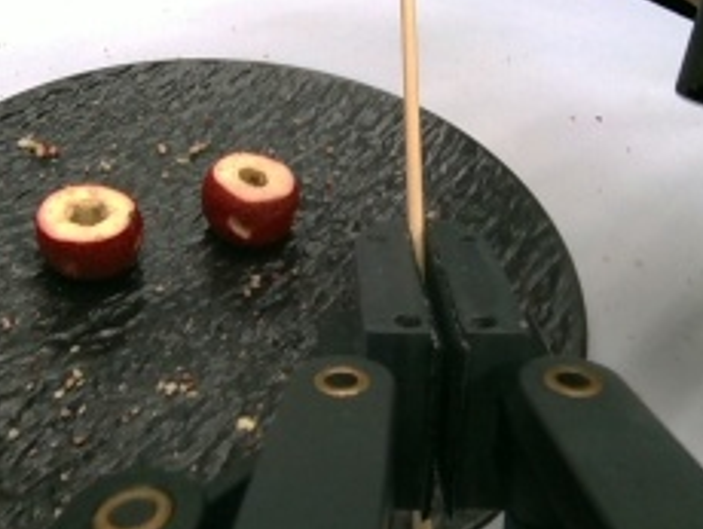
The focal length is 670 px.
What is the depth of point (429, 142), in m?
0.260
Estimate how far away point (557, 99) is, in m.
0.348
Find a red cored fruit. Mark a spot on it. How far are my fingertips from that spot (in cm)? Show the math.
Where the fingertips would meet: pixel (402, 283), depth: about 11.4 cm
Red cored fruit: pixel (87, 215), depth: about 19.6 cm
Ahead = object depth - fingertip depth = 19.6 - 11.4 = 8.2 cm
Right of the fingertips: about -8.6 cm
Down from the fingertips: about -1.4 cm
Total distance = sqrt(ahead^2 + right^2 + down^2) = sqrt(8.2^2 + (-8.6)^2 + (-1.4)^2) = 12.0 cm
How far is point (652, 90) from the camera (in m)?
0.373
